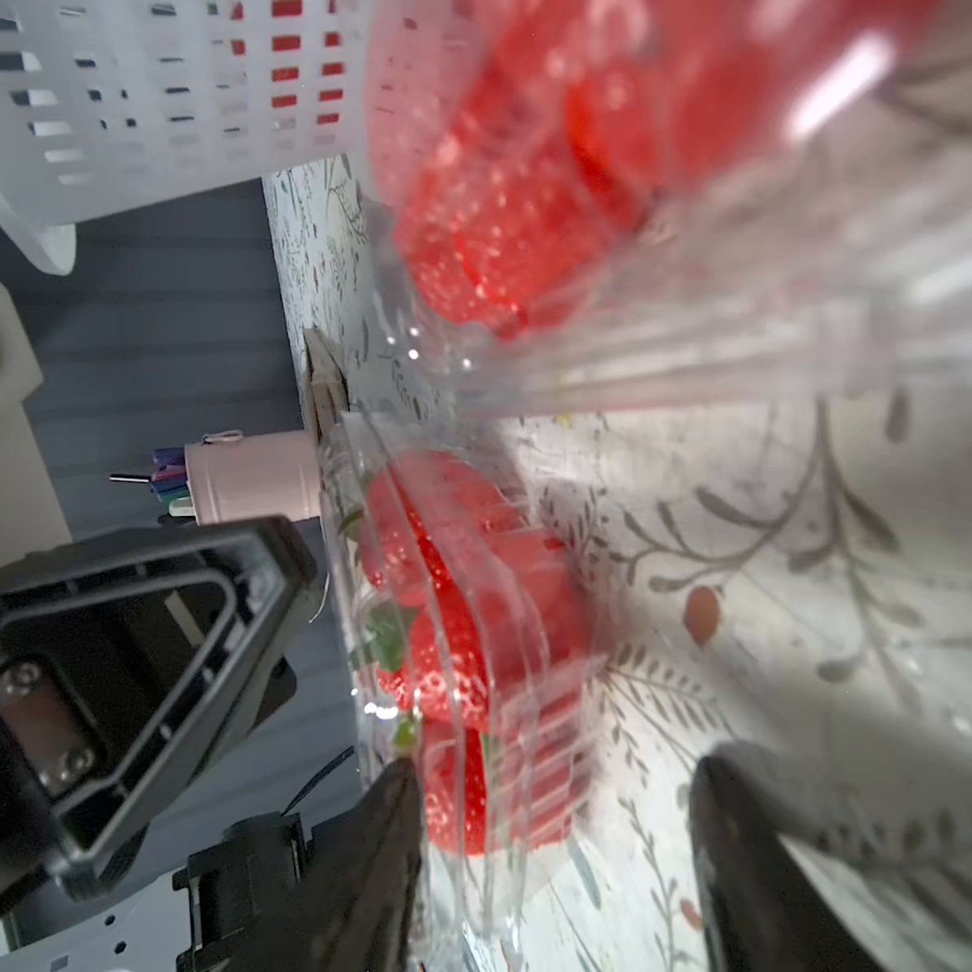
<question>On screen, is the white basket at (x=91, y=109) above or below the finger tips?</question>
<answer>above</answer>
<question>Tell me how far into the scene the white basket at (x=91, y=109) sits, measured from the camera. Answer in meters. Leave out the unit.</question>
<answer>0.128</answer>
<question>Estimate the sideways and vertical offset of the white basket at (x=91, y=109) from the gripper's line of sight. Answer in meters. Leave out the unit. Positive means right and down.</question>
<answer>[-0.112, -0.103]</answer>
